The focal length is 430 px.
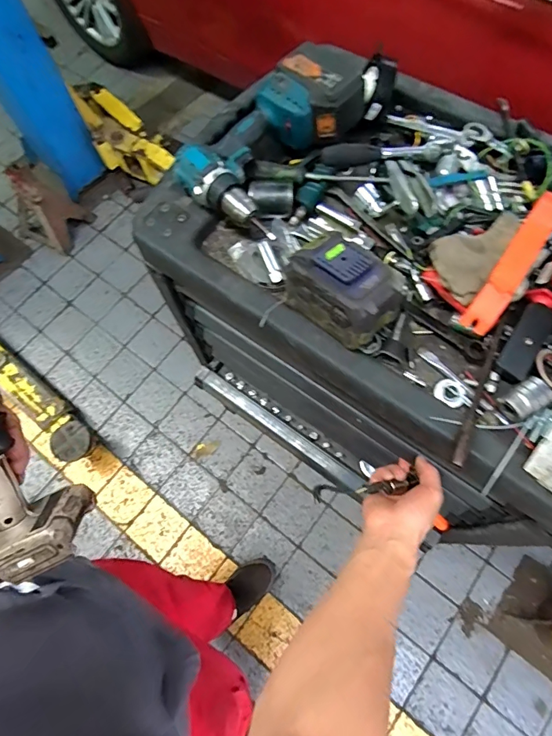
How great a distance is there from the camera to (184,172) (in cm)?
55.8

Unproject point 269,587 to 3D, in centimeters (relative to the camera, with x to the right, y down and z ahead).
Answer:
(-2.0, 65.0, 128.4)

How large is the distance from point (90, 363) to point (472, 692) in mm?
1584

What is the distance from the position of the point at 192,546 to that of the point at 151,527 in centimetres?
14.8

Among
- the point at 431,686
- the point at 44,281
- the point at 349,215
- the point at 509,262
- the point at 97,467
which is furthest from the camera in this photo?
the point at 44,281

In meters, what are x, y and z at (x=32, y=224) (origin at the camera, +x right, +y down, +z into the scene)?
(-1.030, -0.607, 1.838)

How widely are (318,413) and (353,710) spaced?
28.59 inches

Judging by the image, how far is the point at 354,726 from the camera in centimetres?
32.7

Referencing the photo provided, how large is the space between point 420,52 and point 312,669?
221.9cm

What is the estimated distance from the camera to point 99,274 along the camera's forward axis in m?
1.779

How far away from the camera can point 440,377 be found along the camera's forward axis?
0.514 m

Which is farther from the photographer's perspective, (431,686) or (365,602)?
(431,686)

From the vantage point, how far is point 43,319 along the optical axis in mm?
1694

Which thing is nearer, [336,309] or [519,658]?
[336,309]

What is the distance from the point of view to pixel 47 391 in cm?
148.4

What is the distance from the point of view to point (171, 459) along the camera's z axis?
1469 mm

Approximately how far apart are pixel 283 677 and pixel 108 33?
2.719 m

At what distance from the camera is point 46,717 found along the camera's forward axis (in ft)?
0.993

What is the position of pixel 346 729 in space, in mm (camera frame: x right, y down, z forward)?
(53, 271, 326)

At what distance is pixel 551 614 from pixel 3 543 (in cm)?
146.8

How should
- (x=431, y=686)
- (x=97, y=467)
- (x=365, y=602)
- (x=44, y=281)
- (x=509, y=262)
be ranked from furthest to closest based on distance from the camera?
1. (x=44, y=281)
2. (x=97, y=467)
3. (x=431, y=686)
4. (x=509, y=262)
5. (x=365, y=602)

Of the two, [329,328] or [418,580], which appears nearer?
[329,328]

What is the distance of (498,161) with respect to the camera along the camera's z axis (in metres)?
0.609
